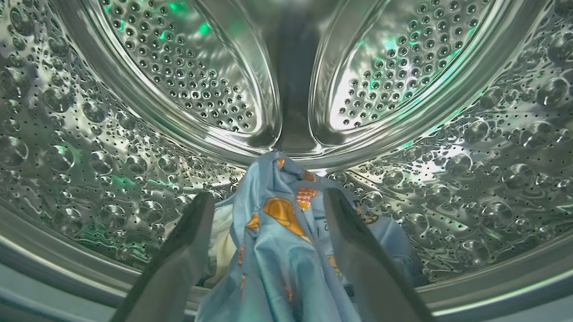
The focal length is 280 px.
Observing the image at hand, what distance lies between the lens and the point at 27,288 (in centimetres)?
13.5

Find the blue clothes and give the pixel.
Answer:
(279, 265)

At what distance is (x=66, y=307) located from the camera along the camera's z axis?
140 millimetres

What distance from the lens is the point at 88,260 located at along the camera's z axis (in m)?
0.161

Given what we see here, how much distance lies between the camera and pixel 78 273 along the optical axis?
15.3cm

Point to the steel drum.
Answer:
[67, 116]

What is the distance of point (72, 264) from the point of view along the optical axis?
15.4cm
